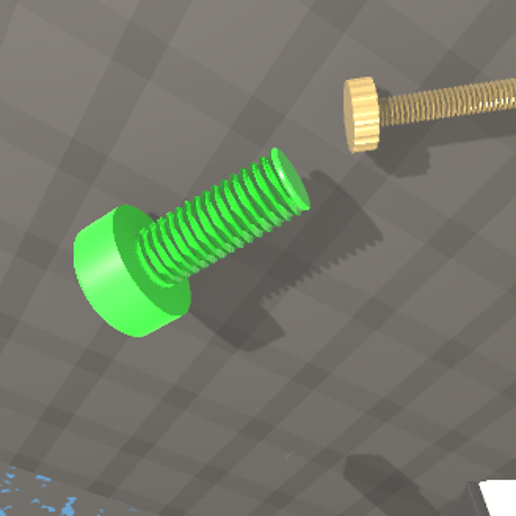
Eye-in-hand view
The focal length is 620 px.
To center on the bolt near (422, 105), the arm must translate right.
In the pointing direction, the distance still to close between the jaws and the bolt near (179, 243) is 8.3 centimetres.
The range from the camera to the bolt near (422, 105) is 16.4 centimetres.
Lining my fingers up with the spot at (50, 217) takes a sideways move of 4.8 centimetres to the left.
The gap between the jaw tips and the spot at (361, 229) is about 12.3 centimetres.
